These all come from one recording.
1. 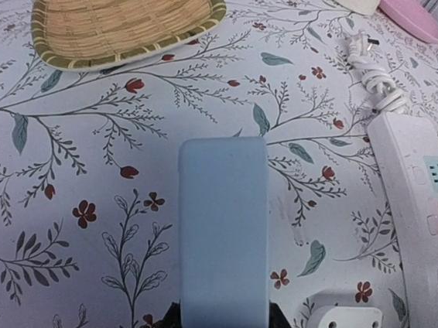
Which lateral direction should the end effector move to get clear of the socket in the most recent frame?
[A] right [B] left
[B] left
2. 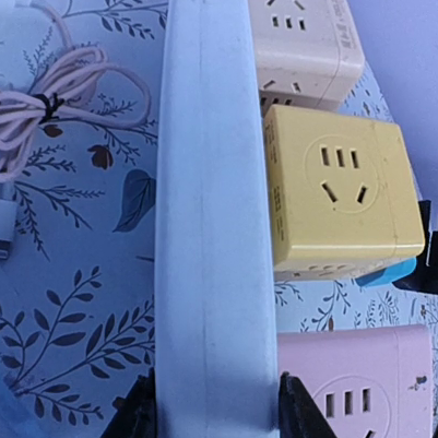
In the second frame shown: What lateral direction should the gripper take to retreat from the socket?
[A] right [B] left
[B] left
